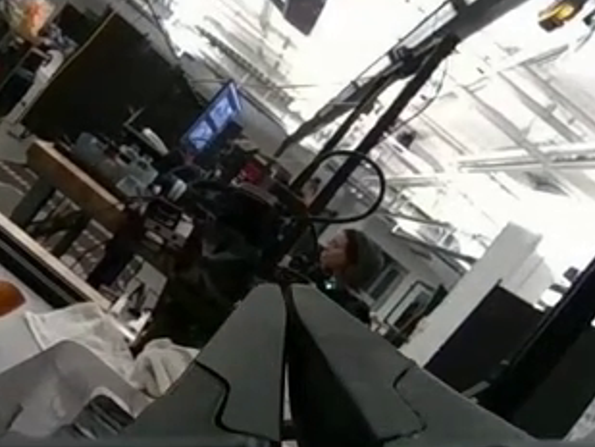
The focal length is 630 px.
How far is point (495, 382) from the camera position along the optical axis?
0.77 meters

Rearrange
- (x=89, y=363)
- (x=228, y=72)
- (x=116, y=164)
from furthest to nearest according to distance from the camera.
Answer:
(x=228, y=72), (x=116, y=164), (x=89, y=363)

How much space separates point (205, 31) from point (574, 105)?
2737 millimetres

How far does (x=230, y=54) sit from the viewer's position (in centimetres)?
496.5

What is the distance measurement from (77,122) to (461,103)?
2.96 metres

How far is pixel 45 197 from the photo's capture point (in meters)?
1.82

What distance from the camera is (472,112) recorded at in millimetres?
4918

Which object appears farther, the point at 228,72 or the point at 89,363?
the point at 228,72

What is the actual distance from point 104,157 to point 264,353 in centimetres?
202.2

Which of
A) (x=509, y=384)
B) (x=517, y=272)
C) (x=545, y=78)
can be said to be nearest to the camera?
(x=509, y=384)

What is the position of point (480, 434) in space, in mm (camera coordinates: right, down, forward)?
(17, 20, 61)

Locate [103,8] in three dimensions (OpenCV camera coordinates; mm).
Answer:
(-1596, -1761, 4926)

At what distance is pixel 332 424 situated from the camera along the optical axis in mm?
76

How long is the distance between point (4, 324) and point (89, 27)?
485.9 centimetres

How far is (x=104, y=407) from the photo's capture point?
400 mm

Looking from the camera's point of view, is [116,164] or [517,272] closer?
[116,164]

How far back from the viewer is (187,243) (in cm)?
60.5

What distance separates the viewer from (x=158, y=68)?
4.81 m

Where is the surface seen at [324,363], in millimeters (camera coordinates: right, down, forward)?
(3, 17, 78)

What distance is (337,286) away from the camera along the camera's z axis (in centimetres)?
210.6

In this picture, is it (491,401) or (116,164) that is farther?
(116,164)

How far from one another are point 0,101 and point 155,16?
4.690ft
